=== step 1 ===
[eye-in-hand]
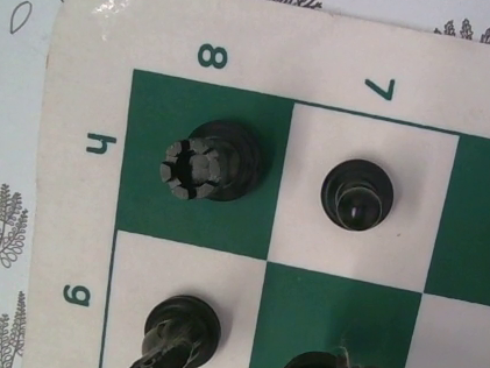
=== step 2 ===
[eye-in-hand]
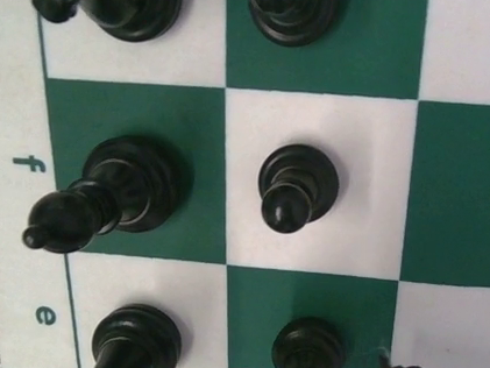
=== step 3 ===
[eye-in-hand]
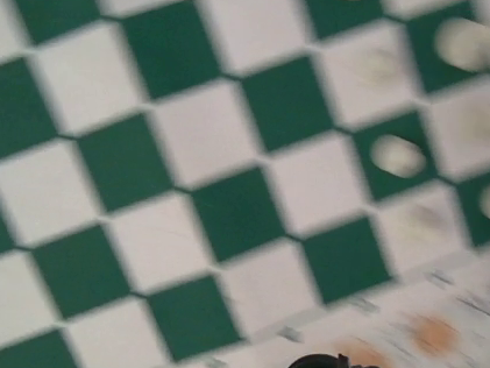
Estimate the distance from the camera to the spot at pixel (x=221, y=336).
about 227mm
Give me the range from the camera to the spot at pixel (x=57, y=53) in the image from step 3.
about 220mm
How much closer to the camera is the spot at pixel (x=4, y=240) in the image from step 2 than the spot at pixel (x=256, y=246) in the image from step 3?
102mm
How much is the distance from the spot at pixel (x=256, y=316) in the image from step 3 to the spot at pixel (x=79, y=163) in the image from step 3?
about 101mm
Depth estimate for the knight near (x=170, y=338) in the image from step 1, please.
about 105mm
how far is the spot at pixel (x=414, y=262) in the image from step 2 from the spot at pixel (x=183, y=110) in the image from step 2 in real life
about 56mm
